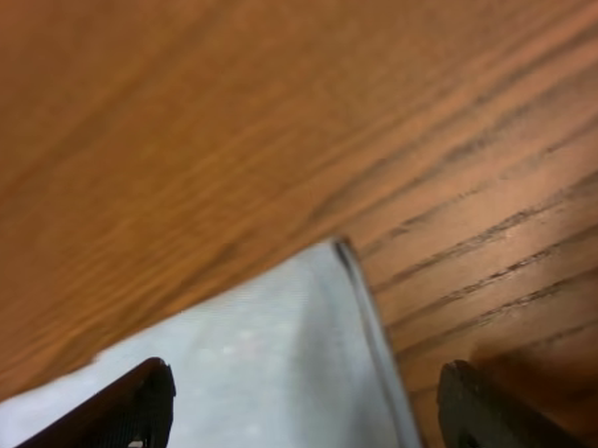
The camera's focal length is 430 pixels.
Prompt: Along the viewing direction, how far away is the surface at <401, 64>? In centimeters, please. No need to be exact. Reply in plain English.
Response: 12 centimetres.

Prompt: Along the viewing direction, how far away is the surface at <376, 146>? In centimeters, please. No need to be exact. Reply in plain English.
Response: 13 centimetres.

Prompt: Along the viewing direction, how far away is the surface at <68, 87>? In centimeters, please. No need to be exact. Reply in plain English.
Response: 22 centimetres.

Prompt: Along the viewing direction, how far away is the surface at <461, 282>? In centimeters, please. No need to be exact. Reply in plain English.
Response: 11 centimetres.

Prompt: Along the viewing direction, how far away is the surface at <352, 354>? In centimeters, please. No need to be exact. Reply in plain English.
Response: 13 centimetres.

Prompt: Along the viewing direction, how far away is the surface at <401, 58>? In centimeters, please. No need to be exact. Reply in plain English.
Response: 12 centimetres.

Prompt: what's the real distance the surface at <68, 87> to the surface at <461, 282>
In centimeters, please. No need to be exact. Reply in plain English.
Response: Roughly 21 centimetres in a straight line.

